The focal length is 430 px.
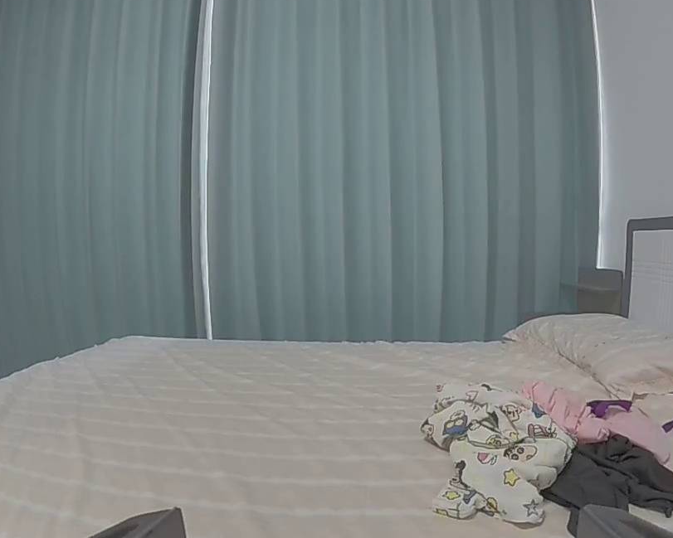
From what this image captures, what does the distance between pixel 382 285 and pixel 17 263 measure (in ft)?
6.514

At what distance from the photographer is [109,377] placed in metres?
1.114

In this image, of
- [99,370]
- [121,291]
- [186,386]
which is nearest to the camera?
[186,386]

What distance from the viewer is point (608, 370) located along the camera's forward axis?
872mm

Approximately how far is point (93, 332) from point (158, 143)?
3.291ft

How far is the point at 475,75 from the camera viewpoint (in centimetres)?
176.6

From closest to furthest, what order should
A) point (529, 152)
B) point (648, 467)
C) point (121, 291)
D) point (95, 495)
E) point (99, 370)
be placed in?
point (648, 467), point (95, 495), point (99, 370), point (529, 152), point (121, 291)

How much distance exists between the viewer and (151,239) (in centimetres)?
198.1

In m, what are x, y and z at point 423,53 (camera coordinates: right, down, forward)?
(0.369, -0.962, 1.785)

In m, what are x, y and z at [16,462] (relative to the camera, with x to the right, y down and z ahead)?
(-0.560, 0.318, 0.604)

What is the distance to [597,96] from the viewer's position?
5.492 feet

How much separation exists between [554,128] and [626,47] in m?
0.474

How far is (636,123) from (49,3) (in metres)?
2.985

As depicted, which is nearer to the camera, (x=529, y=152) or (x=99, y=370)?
(x=99, y=370)

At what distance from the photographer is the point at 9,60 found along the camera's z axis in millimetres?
2041

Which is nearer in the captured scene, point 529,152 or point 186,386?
point 186,386

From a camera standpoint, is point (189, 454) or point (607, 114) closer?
point (189, 454)

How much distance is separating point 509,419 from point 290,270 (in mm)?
1401

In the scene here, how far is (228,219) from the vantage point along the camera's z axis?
193.4 centimetres

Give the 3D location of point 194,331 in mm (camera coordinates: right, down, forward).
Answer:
(-667, 283, 1965)

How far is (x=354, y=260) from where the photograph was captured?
187.8 cm

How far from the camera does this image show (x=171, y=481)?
590mm

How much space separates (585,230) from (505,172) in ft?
1.494
